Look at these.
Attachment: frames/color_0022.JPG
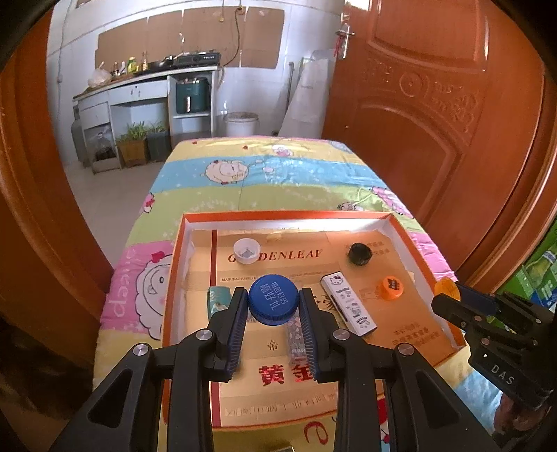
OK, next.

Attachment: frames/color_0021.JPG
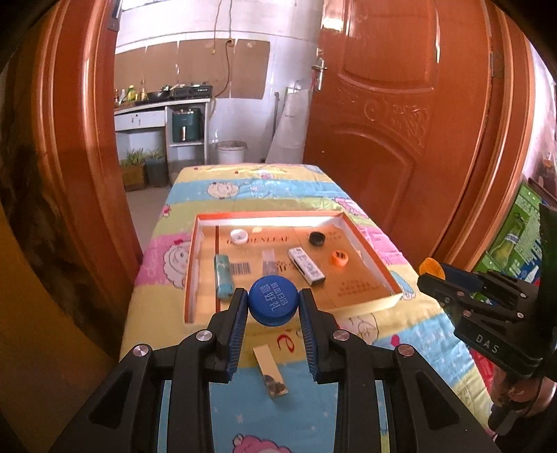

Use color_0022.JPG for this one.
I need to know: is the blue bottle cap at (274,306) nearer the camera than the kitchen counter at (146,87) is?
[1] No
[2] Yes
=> 2
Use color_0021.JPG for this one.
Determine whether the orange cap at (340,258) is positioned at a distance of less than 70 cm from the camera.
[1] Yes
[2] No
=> 1
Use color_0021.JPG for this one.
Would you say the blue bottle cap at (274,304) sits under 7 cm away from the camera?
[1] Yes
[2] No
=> 2
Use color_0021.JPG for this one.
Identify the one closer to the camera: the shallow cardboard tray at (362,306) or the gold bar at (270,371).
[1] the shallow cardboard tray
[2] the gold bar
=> 2
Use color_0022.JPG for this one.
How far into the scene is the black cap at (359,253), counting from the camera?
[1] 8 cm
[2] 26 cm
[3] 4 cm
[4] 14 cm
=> 2
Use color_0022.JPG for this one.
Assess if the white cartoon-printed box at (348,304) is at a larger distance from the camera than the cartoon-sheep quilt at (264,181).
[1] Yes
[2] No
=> 2
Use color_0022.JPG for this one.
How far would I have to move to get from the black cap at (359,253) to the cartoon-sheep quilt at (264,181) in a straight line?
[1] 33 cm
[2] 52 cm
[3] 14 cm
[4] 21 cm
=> 4
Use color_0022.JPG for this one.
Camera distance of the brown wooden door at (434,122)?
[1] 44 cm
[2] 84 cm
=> 1
